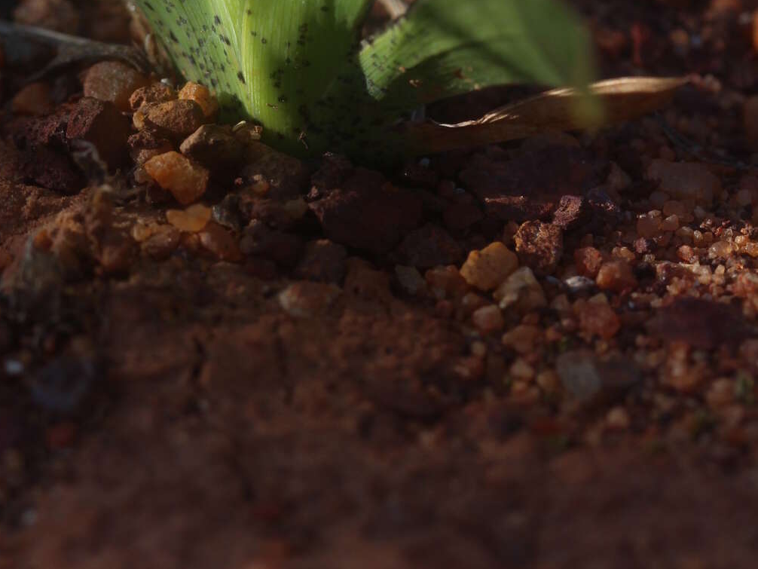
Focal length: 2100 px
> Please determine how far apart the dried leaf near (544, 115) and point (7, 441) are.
roughly 62 mm
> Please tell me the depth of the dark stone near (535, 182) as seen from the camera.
roughly 224 mm
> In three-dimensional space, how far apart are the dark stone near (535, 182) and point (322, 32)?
roughly 33 mm
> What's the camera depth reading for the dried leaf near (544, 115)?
roughly 211 mm
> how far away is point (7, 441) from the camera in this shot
roughly 195 mm
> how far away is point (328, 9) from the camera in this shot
roughly 205 mm
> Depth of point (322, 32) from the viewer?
roughly 206 mm
